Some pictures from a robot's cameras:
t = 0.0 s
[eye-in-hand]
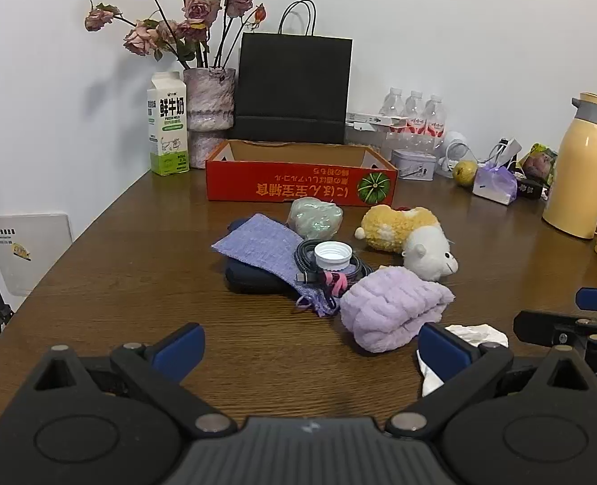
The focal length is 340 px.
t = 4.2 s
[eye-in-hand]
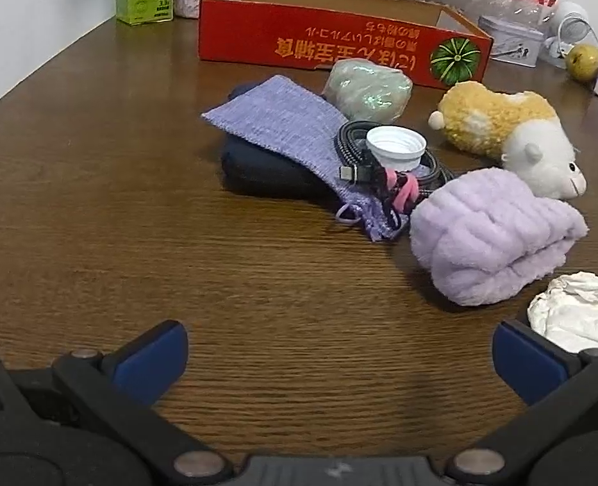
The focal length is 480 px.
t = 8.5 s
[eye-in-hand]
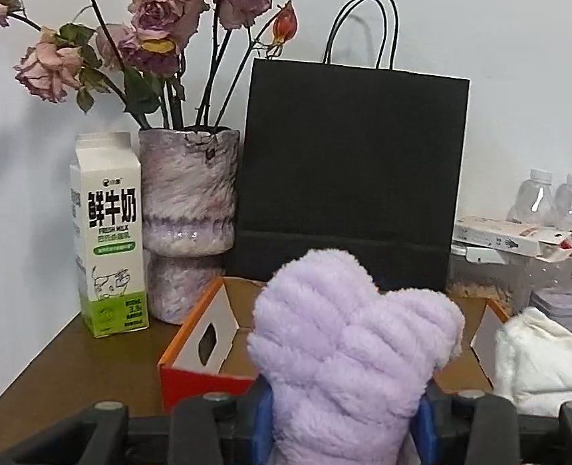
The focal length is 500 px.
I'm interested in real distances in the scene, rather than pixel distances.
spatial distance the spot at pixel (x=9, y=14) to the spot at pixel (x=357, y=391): 59.1 centimeters
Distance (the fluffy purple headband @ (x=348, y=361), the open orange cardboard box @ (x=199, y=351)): 36.1 centimeters
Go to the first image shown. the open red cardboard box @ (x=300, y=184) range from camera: 55.6 centimeters
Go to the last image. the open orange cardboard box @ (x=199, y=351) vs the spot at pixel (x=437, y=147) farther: the spot at pixel (x=437, y=147)
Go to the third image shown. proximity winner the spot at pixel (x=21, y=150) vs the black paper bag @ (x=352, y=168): the black paper bag @ (x=352, y=168)
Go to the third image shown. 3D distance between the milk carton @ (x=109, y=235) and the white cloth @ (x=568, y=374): 49.6 centimeters
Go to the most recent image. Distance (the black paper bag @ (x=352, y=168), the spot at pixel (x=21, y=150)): 50.9 centimeters
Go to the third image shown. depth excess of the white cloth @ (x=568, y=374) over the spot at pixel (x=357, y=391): 4.6 centimeters
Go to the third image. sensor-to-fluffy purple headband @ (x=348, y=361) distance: 12.1 centimeters
